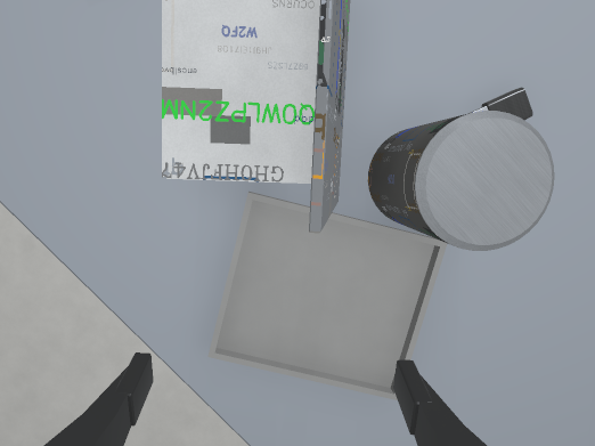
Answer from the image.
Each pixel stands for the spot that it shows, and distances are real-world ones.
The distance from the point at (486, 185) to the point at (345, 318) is 16 cm.
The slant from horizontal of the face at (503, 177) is 0°.
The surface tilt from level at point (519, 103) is 1°.
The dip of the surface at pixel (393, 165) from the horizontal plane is 90°.
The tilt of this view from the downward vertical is 9°.
